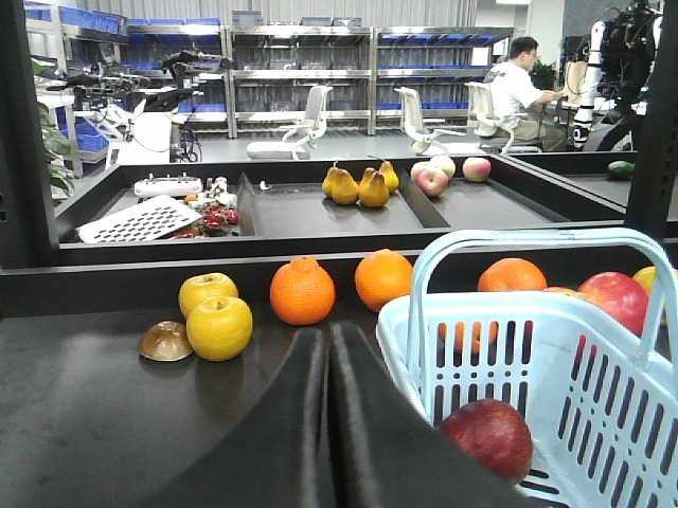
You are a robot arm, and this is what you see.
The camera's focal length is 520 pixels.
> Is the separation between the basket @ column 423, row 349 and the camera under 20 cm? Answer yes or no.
no
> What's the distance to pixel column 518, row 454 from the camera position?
roughly 42.4 cm
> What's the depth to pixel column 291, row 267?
roughly 73.1 cm
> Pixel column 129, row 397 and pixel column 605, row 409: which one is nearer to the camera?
pixel column 605, row 409
